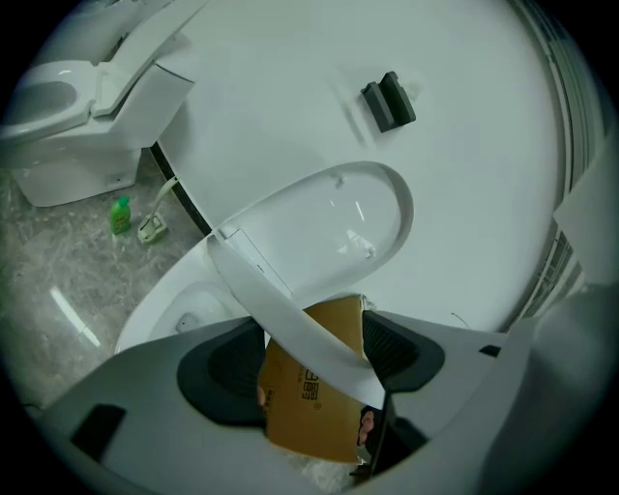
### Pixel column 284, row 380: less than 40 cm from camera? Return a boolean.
false

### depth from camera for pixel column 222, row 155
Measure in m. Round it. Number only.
0.50

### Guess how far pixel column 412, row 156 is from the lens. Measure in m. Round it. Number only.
0.41

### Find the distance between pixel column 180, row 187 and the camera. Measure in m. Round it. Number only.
0.59

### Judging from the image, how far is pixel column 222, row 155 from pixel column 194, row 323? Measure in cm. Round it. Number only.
67

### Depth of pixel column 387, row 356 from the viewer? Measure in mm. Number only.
58

